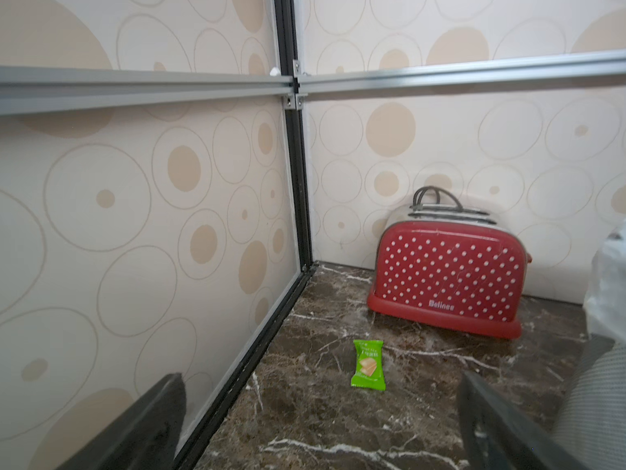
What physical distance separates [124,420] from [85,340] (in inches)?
11.66

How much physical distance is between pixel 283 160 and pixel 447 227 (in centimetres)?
38.5

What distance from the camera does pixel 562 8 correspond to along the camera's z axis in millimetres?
419

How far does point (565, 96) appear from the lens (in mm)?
463

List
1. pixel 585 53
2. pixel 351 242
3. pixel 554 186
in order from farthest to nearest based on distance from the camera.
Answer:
pixel 351 242 → pixel 554 186 → pixel 585 53

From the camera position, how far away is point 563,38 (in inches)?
17.04

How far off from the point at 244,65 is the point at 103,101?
0.945 ft

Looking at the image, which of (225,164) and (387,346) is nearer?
(225,164)

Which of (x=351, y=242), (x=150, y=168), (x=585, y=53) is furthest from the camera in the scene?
(x=351, y=242)

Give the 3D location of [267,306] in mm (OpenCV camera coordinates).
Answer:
(-107, 159, 655)

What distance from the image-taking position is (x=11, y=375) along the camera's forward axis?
0.784 feet

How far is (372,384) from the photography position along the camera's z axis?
433 mm

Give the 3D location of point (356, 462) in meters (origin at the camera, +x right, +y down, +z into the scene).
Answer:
(0.058, 0.275, 0.351)

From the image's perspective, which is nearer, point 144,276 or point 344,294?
point 144,276

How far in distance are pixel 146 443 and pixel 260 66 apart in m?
0.581

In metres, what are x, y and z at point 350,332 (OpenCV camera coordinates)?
(0.074, 0.180, 0.535)

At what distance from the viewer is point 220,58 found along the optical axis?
427 mm

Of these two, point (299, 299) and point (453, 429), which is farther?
point (299, 299)

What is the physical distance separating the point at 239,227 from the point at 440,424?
436mm

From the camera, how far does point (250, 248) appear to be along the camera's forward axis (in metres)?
0.559

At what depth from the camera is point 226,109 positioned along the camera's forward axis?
0.453 metres

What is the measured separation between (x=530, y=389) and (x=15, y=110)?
0.667 meters

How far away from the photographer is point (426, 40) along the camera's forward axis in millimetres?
499
